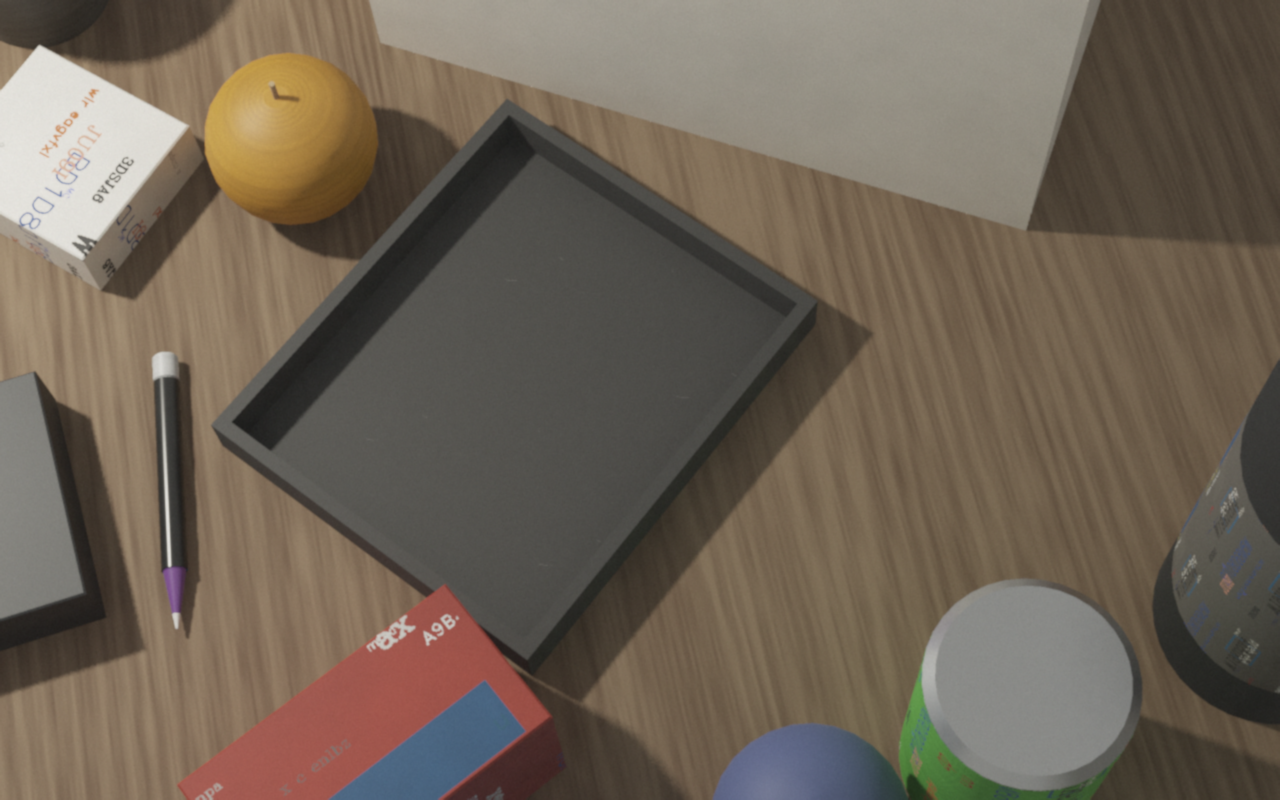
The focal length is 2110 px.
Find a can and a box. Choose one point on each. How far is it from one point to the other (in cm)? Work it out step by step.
Can: pixel (1020, 697), depth ≈ 70.5 cm
Box: pixel (85, 166), depth ≈ 89.6 cm
Difference in the image plane ≈ 41.4 cm
Depth difference = 89.6 − 70.5 = 19.1 cm
Distance = √(difference in the image plane² + depth difference²) = √(41.4² + 19.1²) = 45.6 cm
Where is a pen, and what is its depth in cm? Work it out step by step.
Position in the image: (170, 478)
Edge pixels: (165, 352), (176, 628)
Apparent span = √((176 − 165)² + (628 − 352)²) = 276 px
Actual span ≈ 11.9 cm
Depth = focal length × actual span / apparent span = 2110 × 11.9 / 276 = 91.0 cm
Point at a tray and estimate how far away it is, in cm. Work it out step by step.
Position in the image: (518, 380)
Edge pixels: (368, 554), (657, 196)
Apparent span = √((657 − 368)² + (554 − 196)²) = 460 px
Actual span ≈ 19.4 cm
Depth = focal length × actual span / apparent span = 2110 × 19.4 / 460 = 89.0 cm
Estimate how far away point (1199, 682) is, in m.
0.81
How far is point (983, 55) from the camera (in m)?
0.80
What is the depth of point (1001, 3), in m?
0.76
